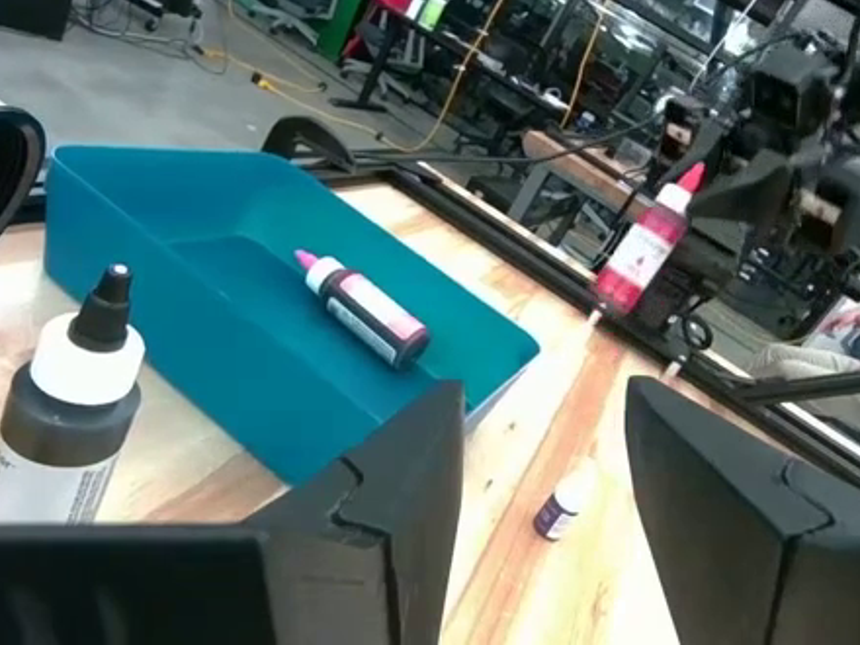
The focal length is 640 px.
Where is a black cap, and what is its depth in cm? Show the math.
Position in the image: (100, 325)
Opposite edges: (95, 351), (105, 269)
Size in pixels = sqrt((105 - 95)^2 + (351 - 269)^2) = 83 px
True size: about 2.4 cm
Distance = focal length * true size / size in pixels = 640 * 2.4 / 83 = 18.5 cm
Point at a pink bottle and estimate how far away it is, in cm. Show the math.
Position in the image: (659, 227)
Opposite edges: (606, 305), (702, 165)
Size in pixels = sqrt((702 - 606)^2 + (305 - 165)^2) = 170 px
True size: about 12.6 cm
Distance = focal length * true size / size in pixels = 640 * 12.6 / 170 = 47.4 cm
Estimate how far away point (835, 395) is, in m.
0.704
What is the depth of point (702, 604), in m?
0.076
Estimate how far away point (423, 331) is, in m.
0.435
